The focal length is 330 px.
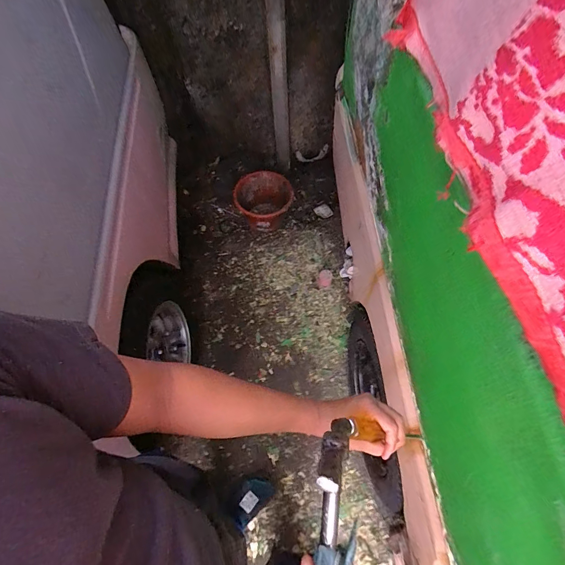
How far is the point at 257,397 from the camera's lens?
434 mm

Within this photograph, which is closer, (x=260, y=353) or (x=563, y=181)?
(x=563, y=181)

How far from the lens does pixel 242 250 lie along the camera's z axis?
158.0 centimetres

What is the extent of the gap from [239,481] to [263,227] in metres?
1.052

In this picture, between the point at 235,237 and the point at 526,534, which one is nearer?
the point at 526,534

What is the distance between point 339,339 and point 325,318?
104 millimetres

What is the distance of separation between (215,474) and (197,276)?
0.825 metres

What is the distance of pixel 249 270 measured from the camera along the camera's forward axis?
1549 mm

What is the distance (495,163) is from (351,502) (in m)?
1.193

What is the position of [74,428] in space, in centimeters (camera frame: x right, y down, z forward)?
(-15.7, 11.0, 25.2)

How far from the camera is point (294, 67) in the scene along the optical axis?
1.383m

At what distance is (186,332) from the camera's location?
1.257m

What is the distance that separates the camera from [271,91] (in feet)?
4.794

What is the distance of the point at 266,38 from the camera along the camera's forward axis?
1206 mm

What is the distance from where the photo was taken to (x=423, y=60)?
407 mm

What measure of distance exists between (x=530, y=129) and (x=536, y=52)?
0.054 meters

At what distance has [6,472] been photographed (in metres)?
0.184

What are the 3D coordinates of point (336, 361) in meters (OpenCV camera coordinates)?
(0.215, 0.315, 1.323)

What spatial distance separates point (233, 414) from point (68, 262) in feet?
2.626

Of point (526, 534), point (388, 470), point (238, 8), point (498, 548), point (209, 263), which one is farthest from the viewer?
point (209, 263)

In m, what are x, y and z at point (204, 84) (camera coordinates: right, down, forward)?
(-0.324, -0.824, 1.385)

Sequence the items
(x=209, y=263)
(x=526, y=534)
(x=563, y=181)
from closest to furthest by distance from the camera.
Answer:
(x=563, y=181)
(x=526, y=534)
(x=209, y=263)
